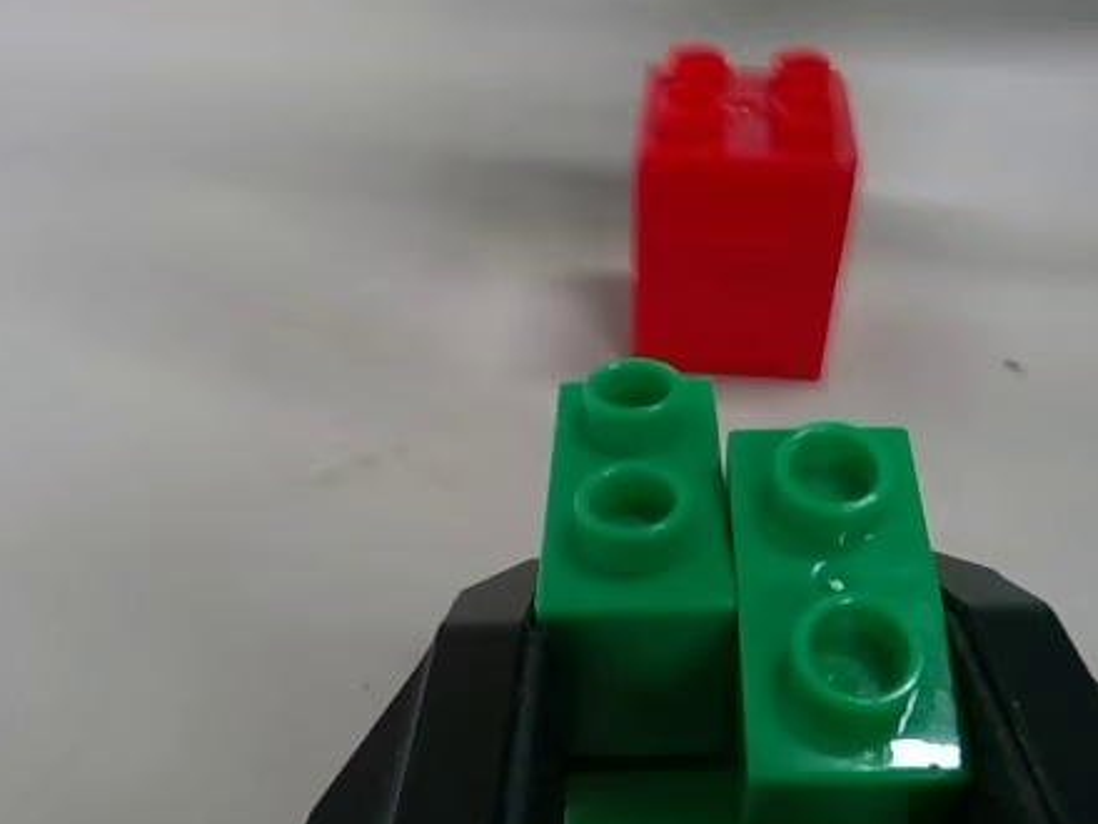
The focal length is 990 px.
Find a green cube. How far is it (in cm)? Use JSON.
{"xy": [752, 610], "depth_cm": 7.7}
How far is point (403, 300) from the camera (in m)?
0.18
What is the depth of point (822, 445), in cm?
8.5
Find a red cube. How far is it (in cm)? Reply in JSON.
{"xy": [739, 210], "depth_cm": 14.5}
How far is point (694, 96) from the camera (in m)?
0.15
